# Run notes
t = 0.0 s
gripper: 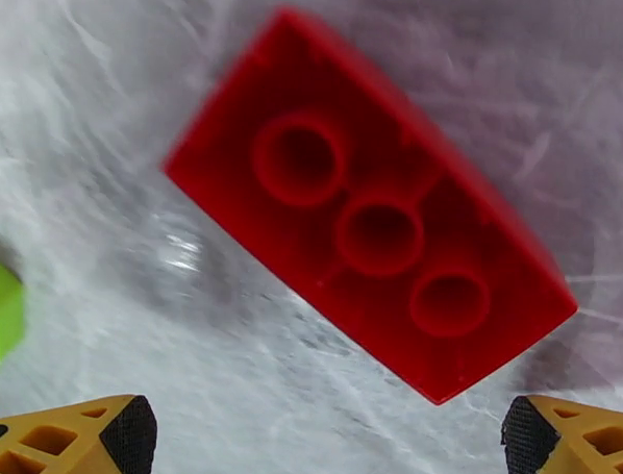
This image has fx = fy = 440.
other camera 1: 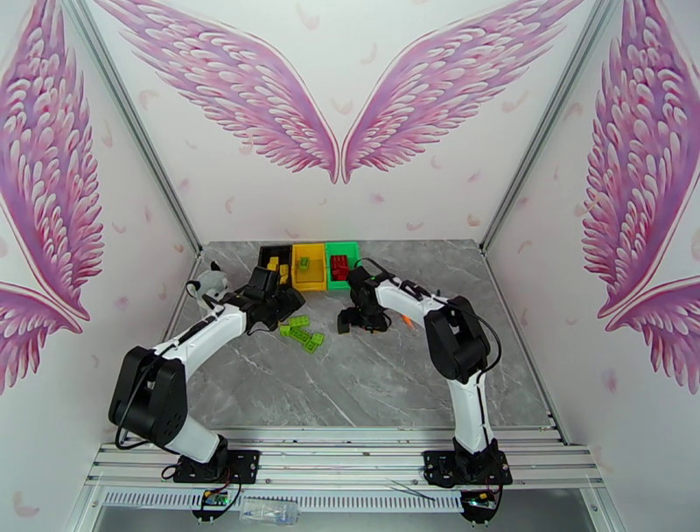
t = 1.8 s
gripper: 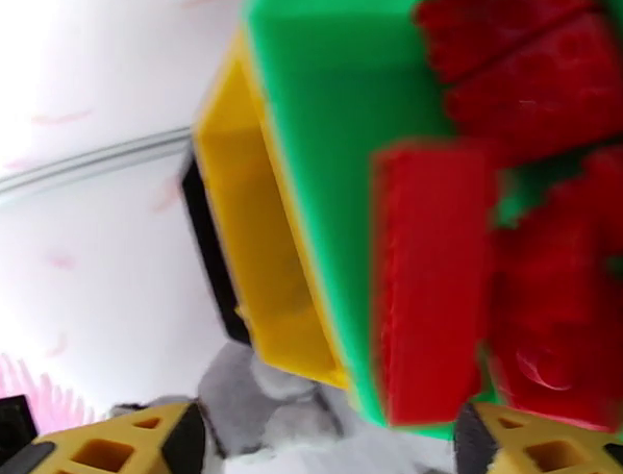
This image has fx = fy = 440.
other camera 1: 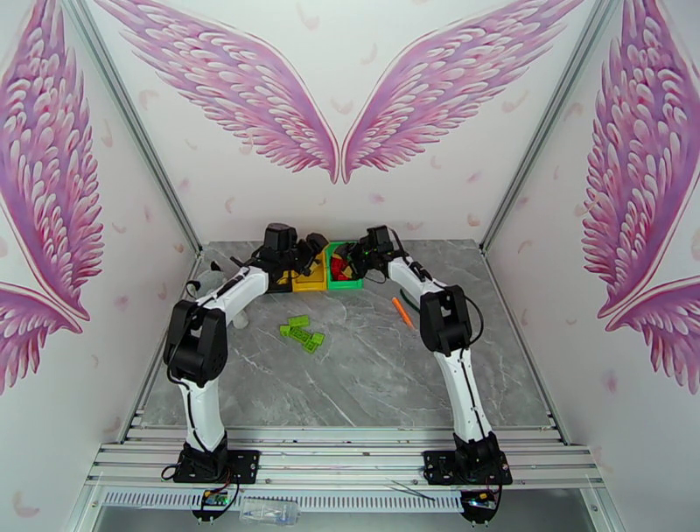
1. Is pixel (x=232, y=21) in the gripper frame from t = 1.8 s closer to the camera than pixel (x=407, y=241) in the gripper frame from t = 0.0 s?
No
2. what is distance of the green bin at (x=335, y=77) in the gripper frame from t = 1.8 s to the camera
13.2 cm
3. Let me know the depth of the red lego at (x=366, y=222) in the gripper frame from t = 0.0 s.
6.7 cm
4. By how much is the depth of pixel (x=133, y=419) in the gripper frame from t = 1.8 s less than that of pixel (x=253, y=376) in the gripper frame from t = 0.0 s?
3.2 cm
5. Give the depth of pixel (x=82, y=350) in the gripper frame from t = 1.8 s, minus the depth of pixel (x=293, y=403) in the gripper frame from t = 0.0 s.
48.4 cm
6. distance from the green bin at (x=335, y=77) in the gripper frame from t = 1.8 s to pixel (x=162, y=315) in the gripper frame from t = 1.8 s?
59.8 cm
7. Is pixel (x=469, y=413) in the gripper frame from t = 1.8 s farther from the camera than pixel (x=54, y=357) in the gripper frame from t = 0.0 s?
No
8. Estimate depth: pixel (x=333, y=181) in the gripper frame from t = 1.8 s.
12.8 cm
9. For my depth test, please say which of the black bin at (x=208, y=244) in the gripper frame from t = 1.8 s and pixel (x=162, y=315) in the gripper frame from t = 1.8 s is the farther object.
Pixel (x=162, y=315) in the gripper frame from t = 1.8 s
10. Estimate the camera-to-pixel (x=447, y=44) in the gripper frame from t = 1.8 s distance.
12.8 cm
